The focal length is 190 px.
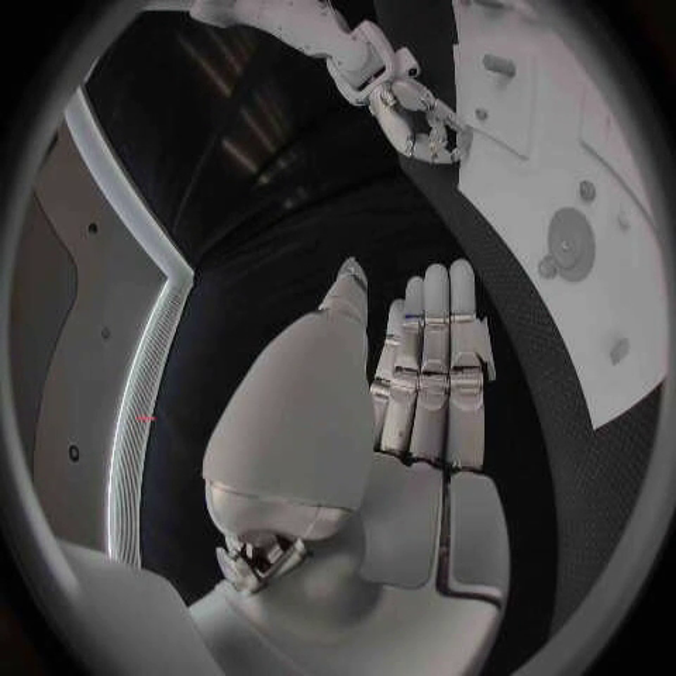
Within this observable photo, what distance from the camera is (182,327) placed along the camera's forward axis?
3.967 ft

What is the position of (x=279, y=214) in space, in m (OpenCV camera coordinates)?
(-0.485, -0.787, 1.365)

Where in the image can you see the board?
(626, 168)

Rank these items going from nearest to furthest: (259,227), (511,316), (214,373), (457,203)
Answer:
(511,316), (457,203), (214,373), (259,227)

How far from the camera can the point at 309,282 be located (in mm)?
1023

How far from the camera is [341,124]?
98.8 centimetres

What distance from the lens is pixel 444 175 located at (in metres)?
0.340

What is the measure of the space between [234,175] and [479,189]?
1.524 meters

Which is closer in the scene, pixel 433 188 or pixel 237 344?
pixel 433 188

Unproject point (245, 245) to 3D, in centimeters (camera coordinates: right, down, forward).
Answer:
(-78.0, -60.9, 139.9)

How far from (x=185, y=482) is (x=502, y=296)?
4.466 feet

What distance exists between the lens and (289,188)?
1250 mm

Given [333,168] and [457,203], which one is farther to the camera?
[333,168]

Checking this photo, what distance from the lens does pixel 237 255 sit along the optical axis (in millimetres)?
1369

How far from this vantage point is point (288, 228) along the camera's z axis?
1318 millimetres

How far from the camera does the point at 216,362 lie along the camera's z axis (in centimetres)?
96.7

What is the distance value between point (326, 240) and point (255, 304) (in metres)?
0.538

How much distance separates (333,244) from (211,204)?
103.6 centimetres
